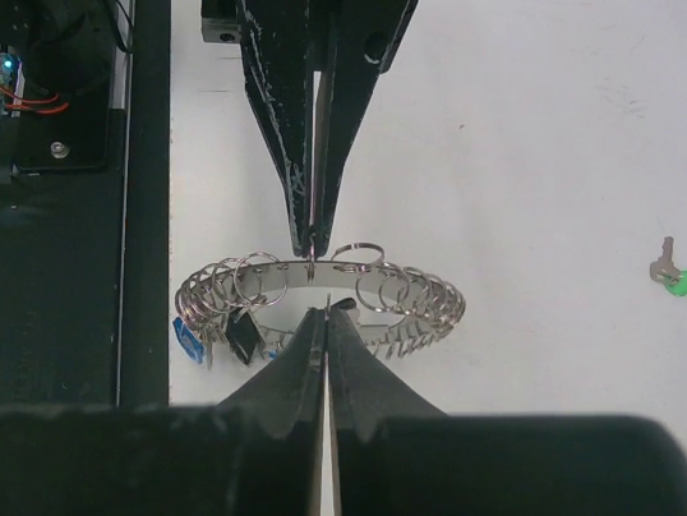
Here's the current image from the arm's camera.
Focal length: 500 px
<question>Is the surface at [497, 279] nearer to the camera than the surface at [340, 164], or the other way round?</question>
<answer>the surface at [340, 164]</answer>
<question>Is the surface at [170, 87] nearer to the camera than the surface at [24, 371], or the other way round?</question>
<answer>the surface at [24, 371]</answer>
<question>Is the surface at [83, 277] nearer to the camera than the surface at [559, 221], or the other way round?</question>
<answer>the surface at [83, 277]</answer>
<question>Can you tell how far the surface at [611, 73] is from the camera?</question>
<answer>approximately 21.4 in</answer>
<question>If I drew a straight line from the surface at [24, 371] to the surface at [83, 277], how long would it be?</question>
<answer>approximately 2.9 in</answer>
<question>I need the actual distance from the surface at [170, 87] to the surface at [340, 164], not the on-screen one.</question>
<answer>approximately 13.6 in</answer>
